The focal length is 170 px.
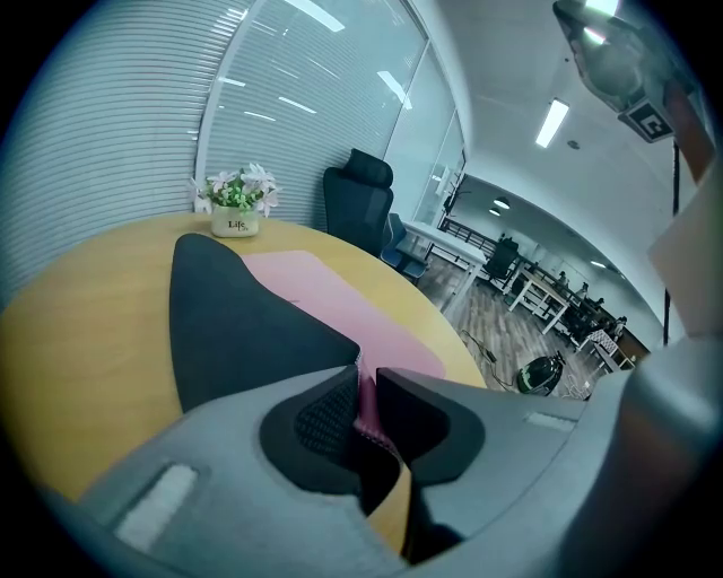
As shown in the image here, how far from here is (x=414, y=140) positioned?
4.074 ft

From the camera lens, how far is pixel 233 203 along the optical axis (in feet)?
1.030

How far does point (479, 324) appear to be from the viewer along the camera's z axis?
1.961m

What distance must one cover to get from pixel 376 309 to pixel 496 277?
3873mm

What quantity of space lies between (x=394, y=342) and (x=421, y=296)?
0.204m

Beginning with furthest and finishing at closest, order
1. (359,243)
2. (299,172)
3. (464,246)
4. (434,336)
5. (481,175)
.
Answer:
(481,175), (464,246), (359,243), (299,172), (434,336)

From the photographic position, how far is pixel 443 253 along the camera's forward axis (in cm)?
410.4

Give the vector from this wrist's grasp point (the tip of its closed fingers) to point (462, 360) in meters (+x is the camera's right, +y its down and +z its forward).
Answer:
(0.160, 0.076, 0.144)

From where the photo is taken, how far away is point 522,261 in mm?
3058

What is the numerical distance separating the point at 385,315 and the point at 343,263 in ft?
0.648

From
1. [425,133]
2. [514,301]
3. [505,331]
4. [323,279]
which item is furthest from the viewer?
[514,301]

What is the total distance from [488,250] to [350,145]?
4006 millimetres

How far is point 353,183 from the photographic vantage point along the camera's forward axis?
36.78 inches

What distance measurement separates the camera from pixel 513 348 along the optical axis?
1713mm

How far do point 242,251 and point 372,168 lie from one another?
0.929 m

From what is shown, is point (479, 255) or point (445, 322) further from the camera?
point (479, 255)

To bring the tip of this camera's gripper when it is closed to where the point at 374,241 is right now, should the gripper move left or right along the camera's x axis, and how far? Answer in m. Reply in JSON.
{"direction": "right", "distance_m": 0.067}

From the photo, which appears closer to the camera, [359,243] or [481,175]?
[359,243]

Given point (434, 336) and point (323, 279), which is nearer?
point (434, 336)

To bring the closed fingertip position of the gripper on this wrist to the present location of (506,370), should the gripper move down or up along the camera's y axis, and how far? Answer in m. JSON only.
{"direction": "down", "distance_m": 0.842}

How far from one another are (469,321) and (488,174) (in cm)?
340.3

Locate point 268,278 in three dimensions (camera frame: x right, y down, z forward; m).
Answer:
(-0.168, -0.012, 0.277)

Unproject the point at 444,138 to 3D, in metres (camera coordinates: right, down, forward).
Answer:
(1.023, -1.869, 1.643)

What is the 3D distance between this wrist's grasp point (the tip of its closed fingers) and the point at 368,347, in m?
0.115

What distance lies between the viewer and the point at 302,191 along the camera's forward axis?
81.2 centimetres

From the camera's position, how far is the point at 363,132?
0.842 meters

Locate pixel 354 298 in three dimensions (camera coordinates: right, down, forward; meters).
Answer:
(-0.018, 0.024, 0.308)
